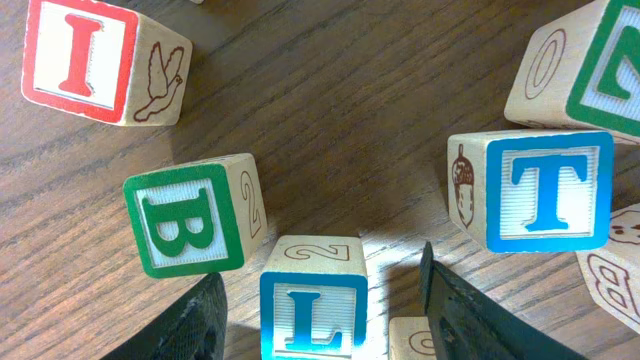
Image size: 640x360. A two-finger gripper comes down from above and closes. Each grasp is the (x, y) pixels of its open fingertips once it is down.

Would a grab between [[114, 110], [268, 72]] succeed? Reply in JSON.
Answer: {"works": false, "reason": "misses"}

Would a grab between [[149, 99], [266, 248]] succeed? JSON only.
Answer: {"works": false, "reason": "blocked"}

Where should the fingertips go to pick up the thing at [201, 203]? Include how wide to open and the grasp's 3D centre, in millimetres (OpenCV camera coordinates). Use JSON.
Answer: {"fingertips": [[116, 199], [317, 181]], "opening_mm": 70, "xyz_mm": [-34, 4, 108]}

